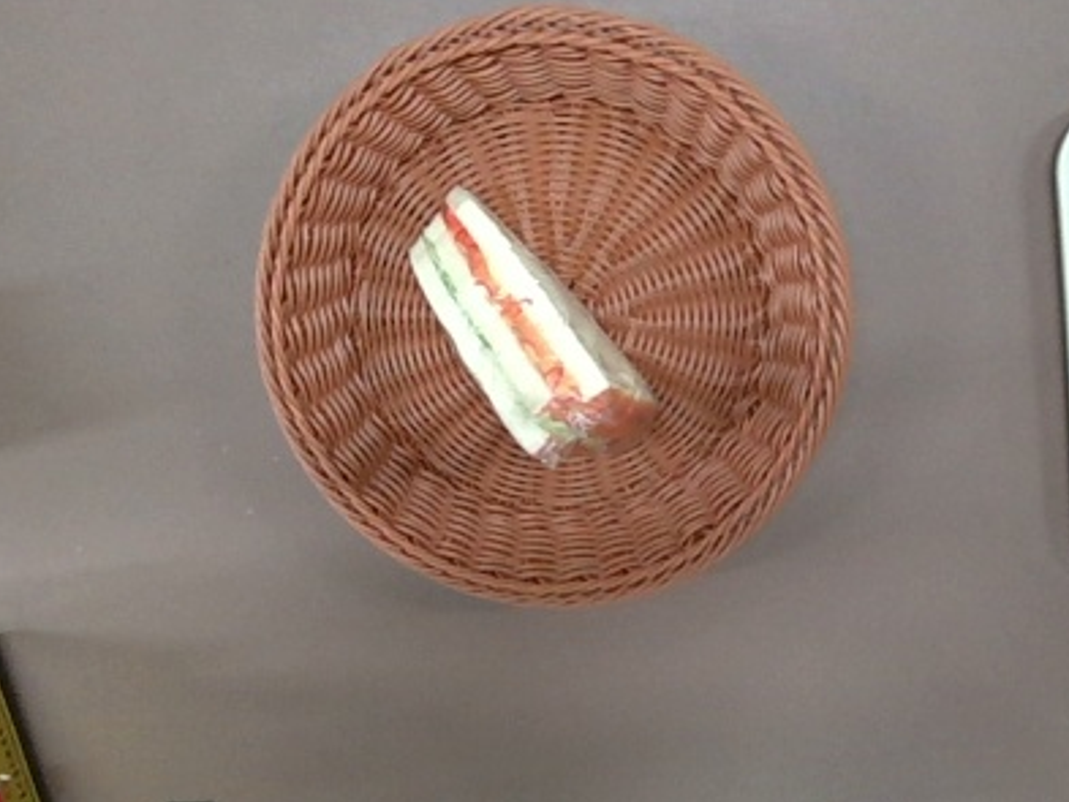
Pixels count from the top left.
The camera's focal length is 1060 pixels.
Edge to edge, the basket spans 29 centimeters.
